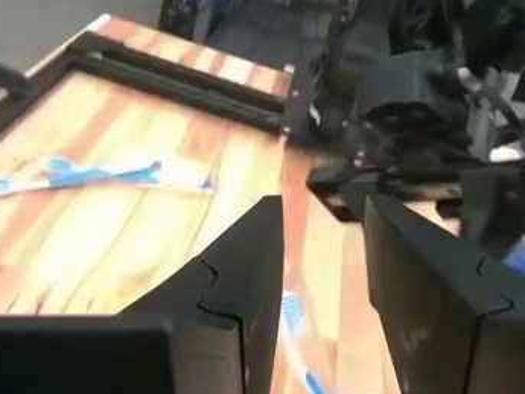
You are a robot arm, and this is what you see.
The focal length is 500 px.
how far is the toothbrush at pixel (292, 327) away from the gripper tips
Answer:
38.2cm.
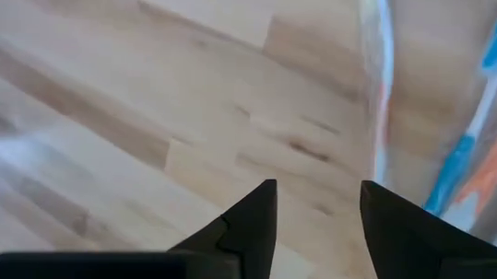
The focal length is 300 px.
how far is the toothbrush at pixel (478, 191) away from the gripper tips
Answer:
11.1cm.
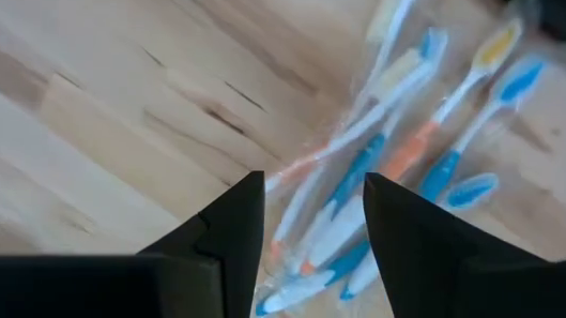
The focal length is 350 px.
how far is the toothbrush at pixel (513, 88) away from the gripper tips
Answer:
14.1cm.
